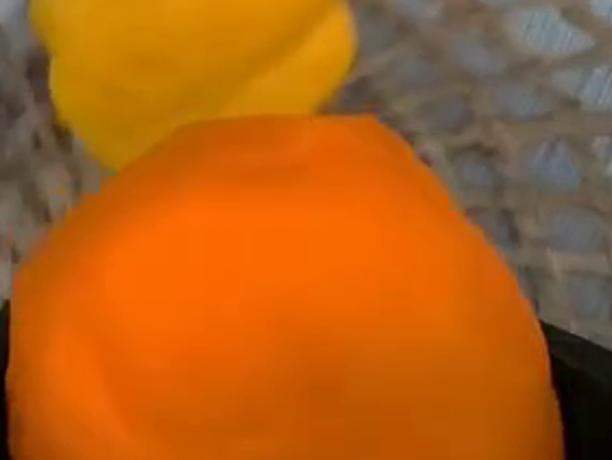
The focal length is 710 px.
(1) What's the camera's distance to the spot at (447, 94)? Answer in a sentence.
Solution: Measured from the camera, the spot at (447, 94) is 9.0 inches away.
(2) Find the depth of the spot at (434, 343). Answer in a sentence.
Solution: The image puts the spot at (434, 343) at a depth of 2.9 inches.
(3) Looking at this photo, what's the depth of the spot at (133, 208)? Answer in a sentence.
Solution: In this image, the depth of the spot at (133, 208) is roughly 2.9 inches.
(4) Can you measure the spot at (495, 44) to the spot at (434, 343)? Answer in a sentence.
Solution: The segment joining the spot at (495, 44) and the spot at (434, 343) has a length of 6.7 inches.
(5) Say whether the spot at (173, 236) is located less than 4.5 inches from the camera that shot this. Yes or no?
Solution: Yes.
